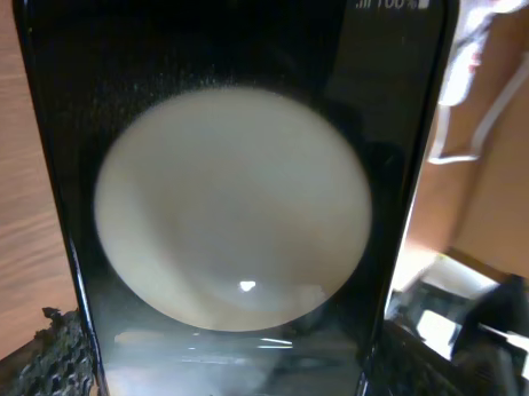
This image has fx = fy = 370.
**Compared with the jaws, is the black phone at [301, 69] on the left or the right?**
Right.

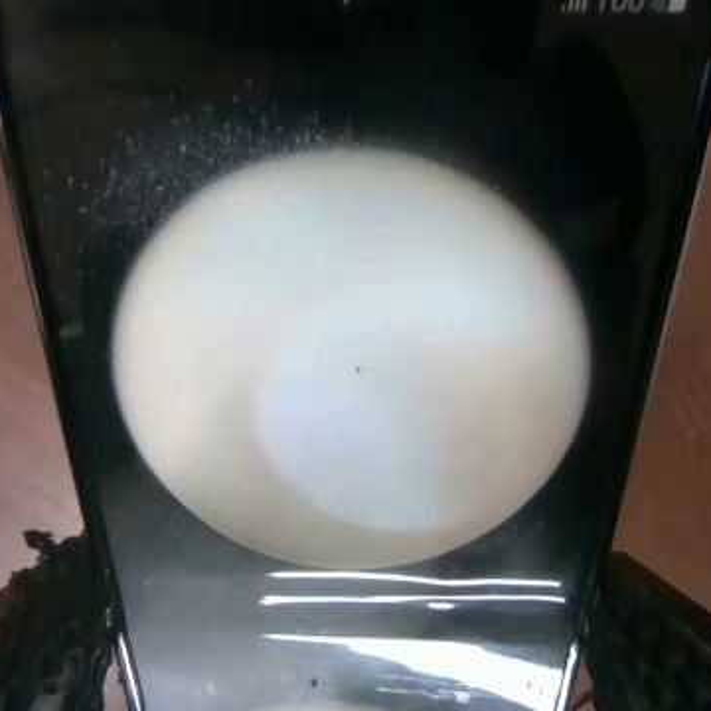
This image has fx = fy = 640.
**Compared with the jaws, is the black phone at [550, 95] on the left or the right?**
Right.

